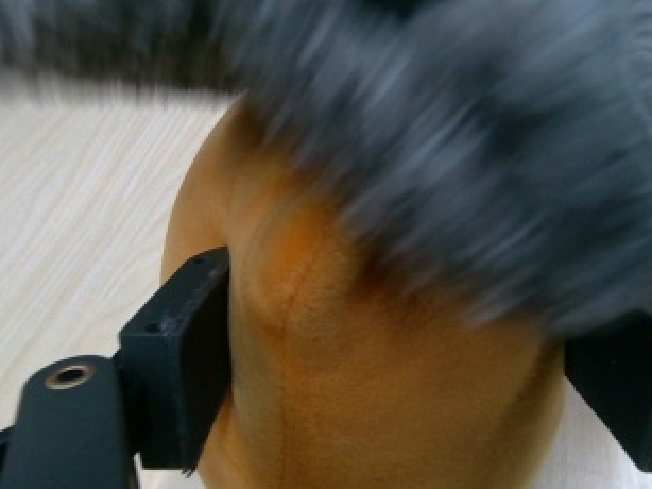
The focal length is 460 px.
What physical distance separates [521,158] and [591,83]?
0.014 m

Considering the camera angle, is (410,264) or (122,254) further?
(122,254)

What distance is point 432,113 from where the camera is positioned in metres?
0.066

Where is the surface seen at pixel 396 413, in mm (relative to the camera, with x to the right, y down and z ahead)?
(11, 27, 74)

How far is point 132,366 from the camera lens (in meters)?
0.069

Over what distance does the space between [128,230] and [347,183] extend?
0.238m

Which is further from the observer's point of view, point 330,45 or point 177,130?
point 177,130

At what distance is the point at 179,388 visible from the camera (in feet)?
0.225

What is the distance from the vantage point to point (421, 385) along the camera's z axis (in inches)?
2.86

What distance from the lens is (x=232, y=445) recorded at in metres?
0.088

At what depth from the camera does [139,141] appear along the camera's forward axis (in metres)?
0.337

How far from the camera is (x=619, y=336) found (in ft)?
0.241

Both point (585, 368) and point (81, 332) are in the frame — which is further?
point (81, 332)

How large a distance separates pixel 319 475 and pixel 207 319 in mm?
32

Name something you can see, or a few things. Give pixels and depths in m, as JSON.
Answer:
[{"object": "orange plush toy", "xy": [370, 381], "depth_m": 0.072}]

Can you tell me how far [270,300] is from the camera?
0.228ft

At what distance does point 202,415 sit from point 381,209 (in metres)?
0.044

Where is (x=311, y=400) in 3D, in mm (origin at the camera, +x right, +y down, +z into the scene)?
(-2, 25, 73)
